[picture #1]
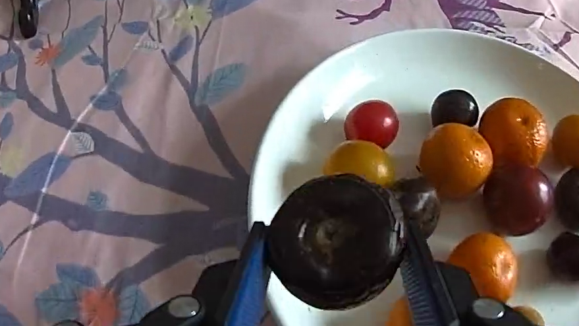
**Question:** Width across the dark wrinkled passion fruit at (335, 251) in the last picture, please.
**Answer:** The dark wrinkled passion fruit at (335, 251) in the last picture has a width of 3.8 cm.

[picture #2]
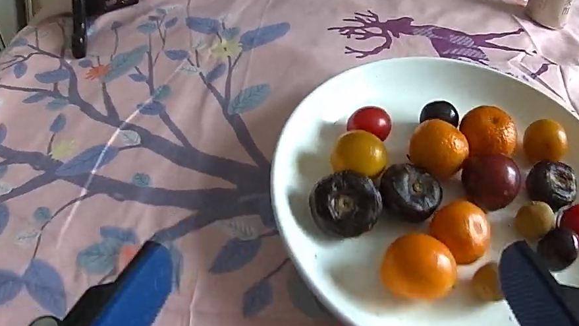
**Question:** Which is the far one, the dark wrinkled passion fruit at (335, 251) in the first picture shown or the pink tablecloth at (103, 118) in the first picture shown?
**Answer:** Of the dark wrinkled passion fruit at (335, 251) in the first picture shown and the pink tablecloth at (103, 118) in the first picture shown, the more remote from the camera is the pink tablecloth.

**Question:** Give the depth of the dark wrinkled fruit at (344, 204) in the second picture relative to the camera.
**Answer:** The depth of the dark wrinkled fruit at (344, 204) in the second picture is 22.7 cm.

